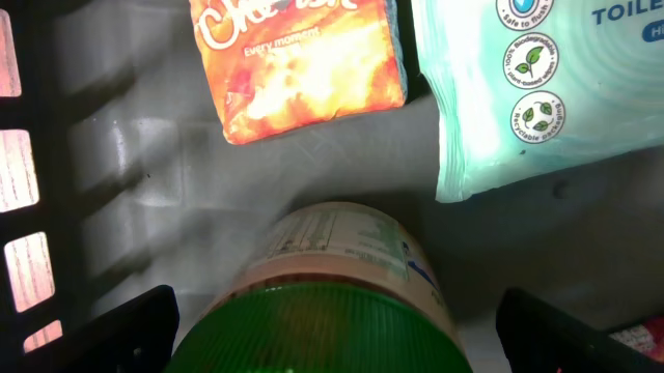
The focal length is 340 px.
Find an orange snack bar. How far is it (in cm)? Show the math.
Location: (301, 56)
Edge pixels: (207, 73), (400, 46)
Span in pixels = sqrt((400 - 207)^2 + (73 - 46)^2) = 195 px
True span: about 5.2 cm
Depth = focal length * true span / span in pixels = 340 * 5.2 / 195 = 9.1 cm
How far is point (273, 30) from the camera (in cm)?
8.6
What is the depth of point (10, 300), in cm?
10.9
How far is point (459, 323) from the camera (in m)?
0.133
